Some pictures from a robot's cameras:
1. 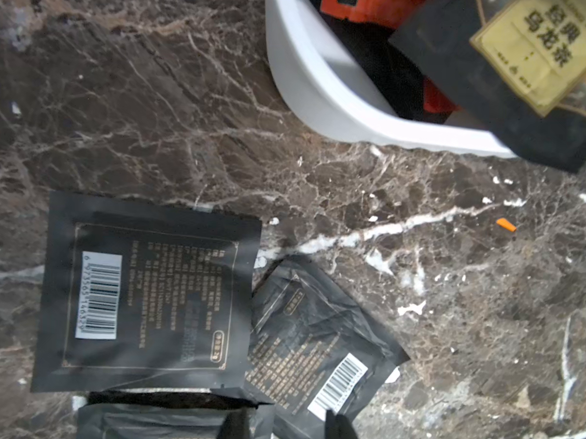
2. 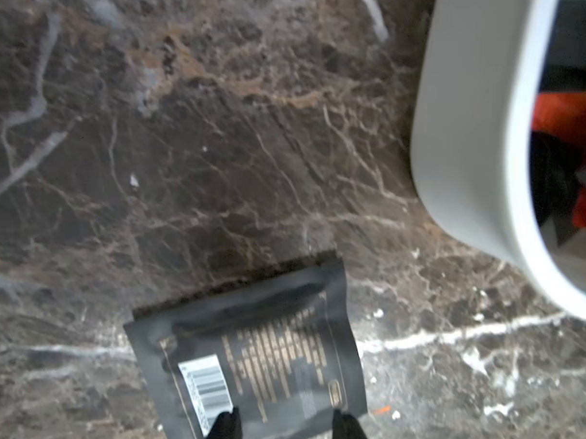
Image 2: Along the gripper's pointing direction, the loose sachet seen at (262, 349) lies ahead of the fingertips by 4.0 centimetres.
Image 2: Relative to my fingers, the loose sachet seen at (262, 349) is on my left.
